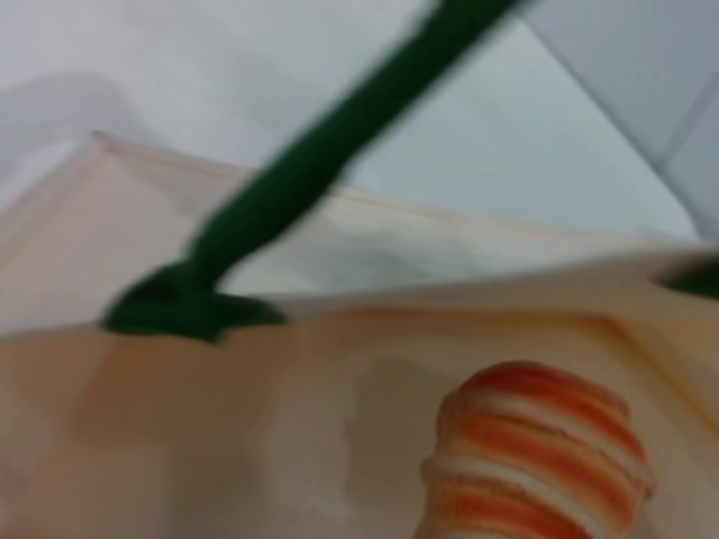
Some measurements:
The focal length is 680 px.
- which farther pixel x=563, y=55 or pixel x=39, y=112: pixel x=563, y=55
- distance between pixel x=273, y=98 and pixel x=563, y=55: 21.2 centimeters
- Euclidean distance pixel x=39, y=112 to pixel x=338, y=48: 19.5 centimeters
